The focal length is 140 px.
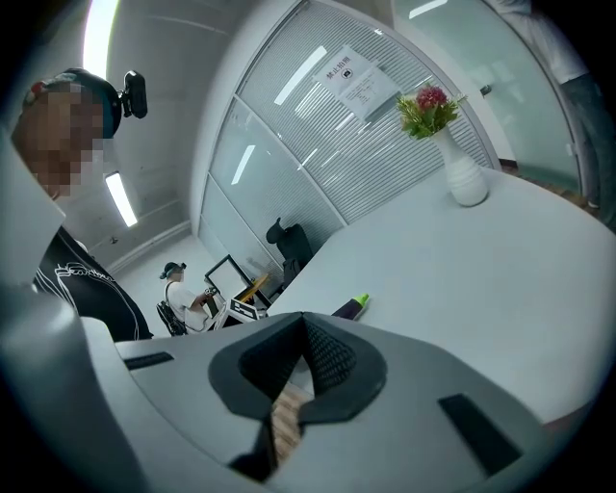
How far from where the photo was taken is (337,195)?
105.5 centimetres

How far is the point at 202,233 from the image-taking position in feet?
9.564

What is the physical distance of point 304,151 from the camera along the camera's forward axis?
3.283 feet

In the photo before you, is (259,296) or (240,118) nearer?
(240,118)

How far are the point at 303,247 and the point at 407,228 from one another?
90.0 centimetres

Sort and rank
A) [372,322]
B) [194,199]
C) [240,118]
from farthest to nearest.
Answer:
[194,199]
[240,118]
[372,322]

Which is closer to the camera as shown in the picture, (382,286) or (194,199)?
(382,286)

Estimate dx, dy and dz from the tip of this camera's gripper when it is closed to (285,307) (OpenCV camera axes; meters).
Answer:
(-0.084, 0.219, 0.473)

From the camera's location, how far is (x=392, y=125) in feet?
2.104

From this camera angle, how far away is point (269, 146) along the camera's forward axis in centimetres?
111.5

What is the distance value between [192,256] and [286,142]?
3568 millimetres

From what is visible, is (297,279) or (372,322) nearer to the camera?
(372,322)

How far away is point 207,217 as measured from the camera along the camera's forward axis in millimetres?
2374

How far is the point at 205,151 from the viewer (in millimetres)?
1532

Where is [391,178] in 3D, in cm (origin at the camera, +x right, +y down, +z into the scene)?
(53.4, -40.9, 80.3)

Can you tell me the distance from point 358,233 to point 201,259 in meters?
3.802

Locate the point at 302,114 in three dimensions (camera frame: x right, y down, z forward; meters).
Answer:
(-0.030, -0.932, 0.848)

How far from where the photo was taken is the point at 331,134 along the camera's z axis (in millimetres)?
845

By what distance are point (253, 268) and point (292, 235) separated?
136.2 centimetres

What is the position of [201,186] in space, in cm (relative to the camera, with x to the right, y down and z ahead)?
(-169.7, -91.5, 196.0)

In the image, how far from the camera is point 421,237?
0.334 meters

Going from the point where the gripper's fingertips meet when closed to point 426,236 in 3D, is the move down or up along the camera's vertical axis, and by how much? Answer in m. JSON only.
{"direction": "up", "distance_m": 0.070}

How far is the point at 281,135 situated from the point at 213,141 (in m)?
1.071

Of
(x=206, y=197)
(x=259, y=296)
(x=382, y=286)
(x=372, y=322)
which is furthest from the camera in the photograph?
(x=206, y=197)

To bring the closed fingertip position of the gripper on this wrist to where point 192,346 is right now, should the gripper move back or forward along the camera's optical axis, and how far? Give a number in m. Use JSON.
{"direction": "back", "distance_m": 0.053}

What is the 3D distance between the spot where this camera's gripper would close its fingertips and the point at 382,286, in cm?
27.2

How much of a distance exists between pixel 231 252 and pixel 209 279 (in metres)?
1.084
